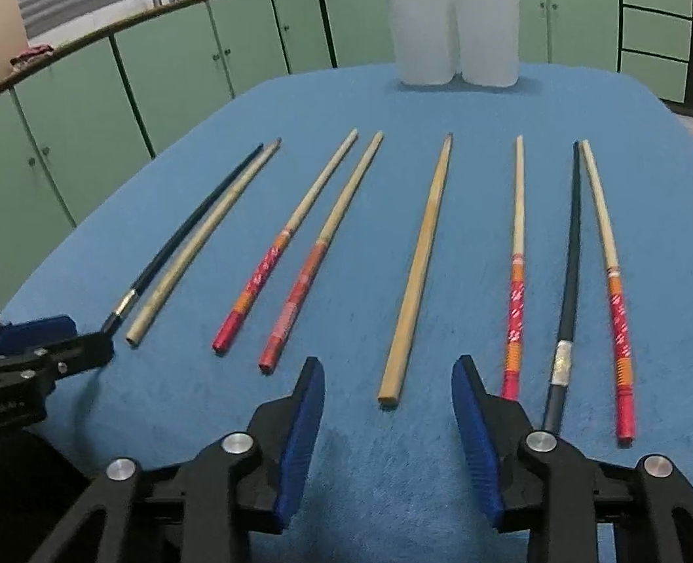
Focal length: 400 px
Order the surface at 420,502 and the surface at 319,98 by distance to the camera: which is closest?
=> surface at 420,502
Find the depth of the surface at 67,295. I need it in centimetres. Number only.
=> 25.2
Please determine how far apart the surface at 152,261 and the surface at 247,348 are. I need it in centimetres. Number only.
=> 11.6
Give me the depth of the surface at 152,261. I need it in centimetres. Number only.
=> 24.7
How far is the surface at 247,348 from where the picture was taken? I need it in centimetres. Number only.
=> 18.0
Let me know the depth of the surface at 205,150. I need it in centimetres. Number only.
=> 40.1
From the camera, how far is the surface at 539,151? I need it in centimetres. Number only.
=> 26.2
